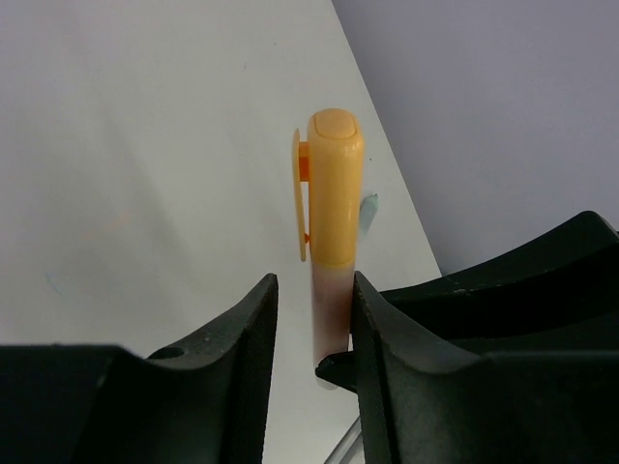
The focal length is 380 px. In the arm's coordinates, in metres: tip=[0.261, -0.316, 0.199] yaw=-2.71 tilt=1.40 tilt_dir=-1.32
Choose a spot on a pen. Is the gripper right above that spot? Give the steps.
Pen: at (327, 161)
Spot straight below the gripper: (121, 340)
Gap right in the image ≈ -0.045 m, after correcting for the viewing angle (in raw pixels, the point is right of the landing spot)
Gap up in the image ≈ 0.008 m
Image right, in the arm's axes = (cos(yaw), sin(yaw)) = (cos(-2.71), sin(-2.71)) = (-0.908, -0.418)
Image up, in the arm's axes = (-sin(yaw), cos(yaw)) = (0.418, -0.908)
Move = gap right * image right + gap up * image up = -0.045 * (-0.908, -0.418) + 0.008 * (0.418, -0.908) = (0.044, 0.012) m
New position = tip + move = (0.261, -0.316) + (0.044, 0.012) = (0.305, -0.304) m
Distance to move = sqrt(0.044^2 + 0.012^2) = 0.046 m
Lined up (within 0.02 m)? 0.046 >= 0.02, so no
